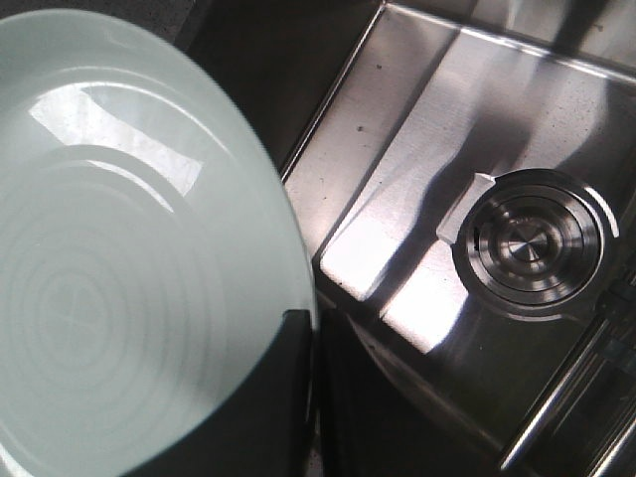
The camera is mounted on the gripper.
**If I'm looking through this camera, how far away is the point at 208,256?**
15.3 cm

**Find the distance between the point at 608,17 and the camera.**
37.1 cm

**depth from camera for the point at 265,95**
51.9 cm

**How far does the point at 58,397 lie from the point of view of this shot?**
16.8 cm

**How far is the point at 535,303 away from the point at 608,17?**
23.9 cm

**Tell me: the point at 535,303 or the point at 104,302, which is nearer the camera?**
the point at 104,302

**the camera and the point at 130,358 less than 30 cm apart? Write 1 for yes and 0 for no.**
1

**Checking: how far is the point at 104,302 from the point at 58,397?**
3.7 cm

